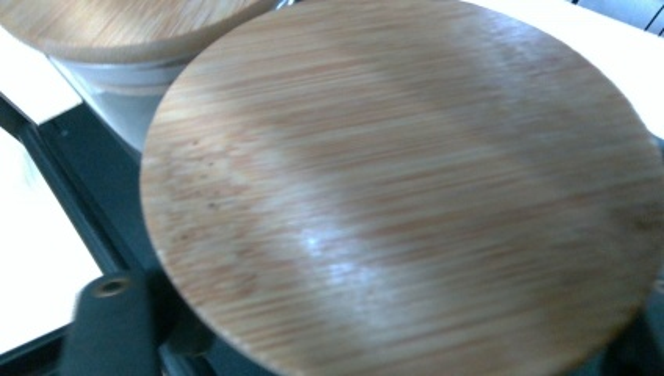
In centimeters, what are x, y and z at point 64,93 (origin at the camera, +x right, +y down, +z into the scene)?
(-15.5, -5.5, 19.6)

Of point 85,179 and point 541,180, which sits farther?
point 85,179

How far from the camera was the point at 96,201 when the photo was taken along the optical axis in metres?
0.142

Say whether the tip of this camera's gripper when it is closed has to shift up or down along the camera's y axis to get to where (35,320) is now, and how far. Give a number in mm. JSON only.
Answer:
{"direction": "down", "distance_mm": 43}

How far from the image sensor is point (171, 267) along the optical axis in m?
0.034

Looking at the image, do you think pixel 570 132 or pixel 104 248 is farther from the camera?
pixel 104 248

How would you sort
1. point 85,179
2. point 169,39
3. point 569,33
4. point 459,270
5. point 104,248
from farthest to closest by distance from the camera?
point 569,33, point 85,179, point 104,248, point 169,39, point 459,270

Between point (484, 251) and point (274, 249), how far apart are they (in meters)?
0.021

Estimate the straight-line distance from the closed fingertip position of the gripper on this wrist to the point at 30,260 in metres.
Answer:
0.137

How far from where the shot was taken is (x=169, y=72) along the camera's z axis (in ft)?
0.221

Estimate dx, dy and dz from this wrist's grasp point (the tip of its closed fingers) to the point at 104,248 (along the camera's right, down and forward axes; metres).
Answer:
(-0.090, 0.015, 0.008)

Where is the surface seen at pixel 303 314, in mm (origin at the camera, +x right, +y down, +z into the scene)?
(-3, 12, 31)

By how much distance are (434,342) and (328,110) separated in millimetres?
30

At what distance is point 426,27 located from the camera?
0.176 ft

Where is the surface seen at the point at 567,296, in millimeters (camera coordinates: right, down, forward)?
(22, 10, 31)

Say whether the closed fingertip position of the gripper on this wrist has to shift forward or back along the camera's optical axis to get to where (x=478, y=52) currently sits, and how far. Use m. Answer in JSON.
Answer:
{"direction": "back", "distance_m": 0.063}

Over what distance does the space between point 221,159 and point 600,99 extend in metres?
0.049

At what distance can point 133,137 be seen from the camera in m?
0.089

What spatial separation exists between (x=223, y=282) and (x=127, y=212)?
12.7 cm

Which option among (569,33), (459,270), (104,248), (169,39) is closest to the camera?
(459,270)

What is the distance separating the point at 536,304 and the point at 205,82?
4.8 cm

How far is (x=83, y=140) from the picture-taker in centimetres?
16.2

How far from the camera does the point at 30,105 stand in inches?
7.53

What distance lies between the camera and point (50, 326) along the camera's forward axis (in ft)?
0.409

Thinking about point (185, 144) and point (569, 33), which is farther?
point (569, 33)

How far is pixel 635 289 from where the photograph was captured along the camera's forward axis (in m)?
0.031
